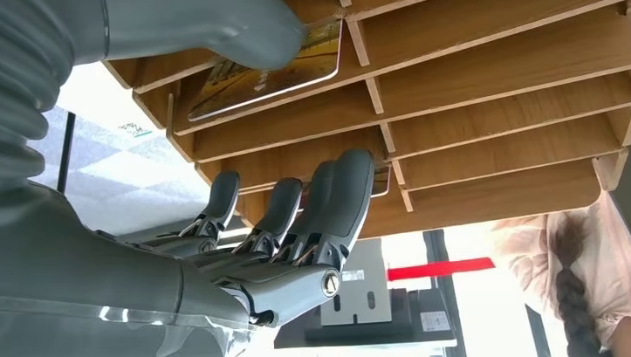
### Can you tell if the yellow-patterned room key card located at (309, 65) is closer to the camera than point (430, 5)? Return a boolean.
True

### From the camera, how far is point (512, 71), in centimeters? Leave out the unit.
15.6

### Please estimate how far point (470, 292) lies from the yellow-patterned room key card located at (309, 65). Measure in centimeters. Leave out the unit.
345.0

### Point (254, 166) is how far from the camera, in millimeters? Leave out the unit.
213

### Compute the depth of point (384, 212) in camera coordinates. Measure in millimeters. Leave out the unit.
230

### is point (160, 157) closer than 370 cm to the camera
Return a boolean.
True

